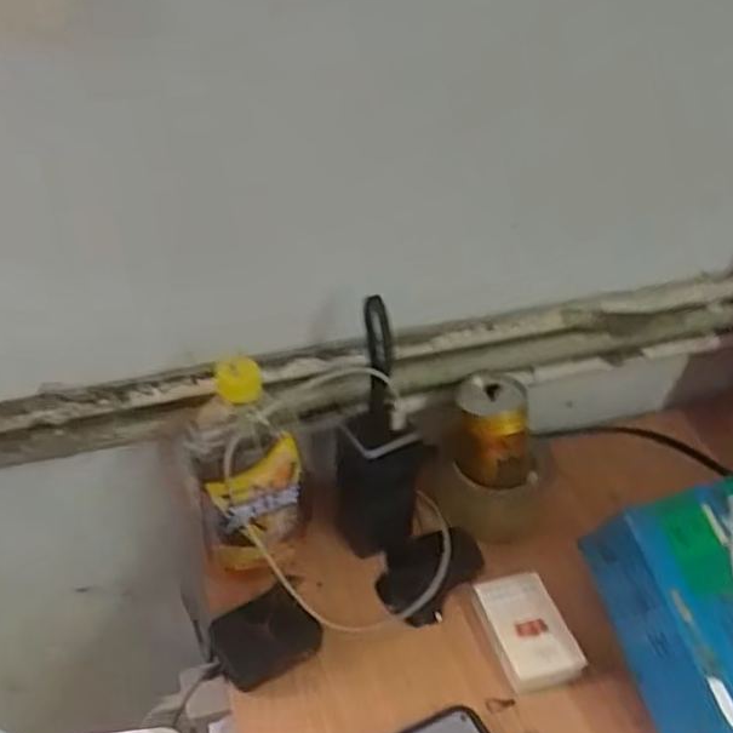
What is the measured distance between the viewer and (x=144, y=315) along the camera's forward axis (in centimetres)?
59.1

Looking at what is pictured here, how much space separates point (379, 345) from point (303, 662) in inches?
10.07

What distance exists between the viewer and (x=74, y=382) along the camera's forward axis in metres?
0.62

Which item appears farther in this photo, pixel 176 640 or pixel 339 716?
pixel 176 640

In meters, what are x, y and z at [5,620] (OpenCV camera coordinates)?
(-0.351, 0.248, 0.763)

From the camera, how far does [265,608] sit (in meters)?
0.61

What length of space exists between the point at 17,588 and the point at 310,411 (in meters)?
0.34

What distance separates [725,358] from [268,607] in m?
0.52

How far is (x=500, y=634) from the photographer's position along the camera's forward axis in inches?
24.37

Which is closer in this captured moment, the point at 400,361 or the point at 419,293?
the point at 419,293

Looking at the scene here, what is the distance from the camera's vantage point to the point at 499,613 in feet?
2.07

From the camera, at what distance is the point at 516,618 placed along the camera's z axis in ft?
2.05

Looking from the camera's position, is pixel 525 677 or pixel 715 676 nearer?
pixel 715 676

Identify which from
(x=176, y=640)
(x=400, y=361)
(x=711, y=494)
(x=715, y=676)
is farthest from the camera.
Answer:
(x=176, y=640)

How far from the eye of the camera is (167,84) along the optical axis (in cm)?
45.4

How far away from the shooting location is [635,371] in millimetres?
806

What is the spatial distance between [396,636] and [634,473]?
0.30 meters

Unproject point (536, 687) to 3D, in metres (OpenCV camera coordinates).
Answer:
(0.128, 0.243, 0.594)

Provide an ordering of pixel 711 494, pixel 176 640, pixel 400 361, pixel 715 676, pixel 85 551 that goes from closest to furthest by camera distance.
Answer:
pixel 715 676 < pixel 711 494 < pixel 400 361 < pixel 85 551 < pixel 176 640

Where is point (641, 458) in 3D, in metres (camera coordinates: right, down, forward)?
(0.265, 0.091, 0.791)

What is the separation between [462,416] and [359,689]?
0.775 feet

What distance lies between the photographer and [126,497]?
2.407 feet

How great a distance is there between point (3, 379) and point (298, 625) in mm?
286
